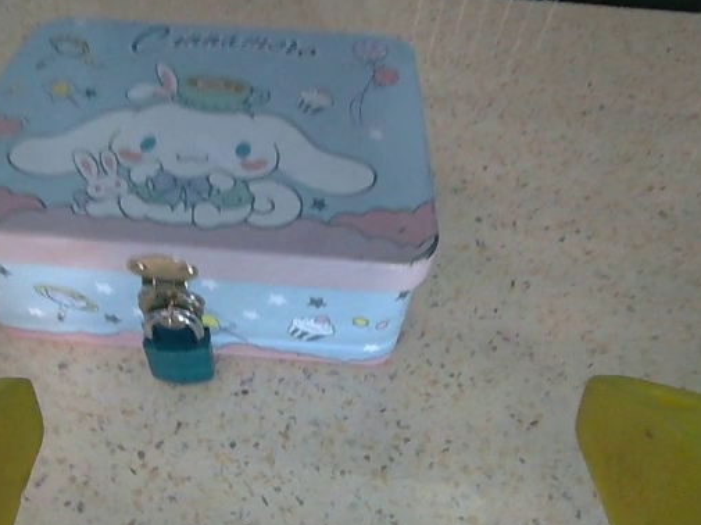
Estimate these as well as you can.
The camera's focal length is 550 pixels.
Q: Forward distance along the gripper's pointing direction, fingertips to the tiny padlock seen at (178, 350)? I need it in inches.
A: 3.3 in.
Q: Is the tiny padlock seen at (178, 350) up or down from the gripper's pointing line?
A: Down.
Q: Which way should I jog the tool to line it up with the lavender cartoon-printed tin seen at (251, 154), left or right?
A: Left.
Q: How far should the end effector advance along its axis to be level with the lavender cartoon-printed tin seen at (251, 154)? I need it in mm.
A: 114 mm.
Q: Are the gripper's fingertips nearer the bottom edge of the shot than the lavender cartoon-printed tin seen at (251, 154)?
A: Yes.
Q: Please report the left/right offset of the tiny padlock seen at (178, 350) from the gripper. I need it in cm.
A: 4.5 cm to the left.
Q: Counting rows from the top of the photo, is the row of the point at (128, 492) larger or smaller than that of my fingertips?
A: Larger.
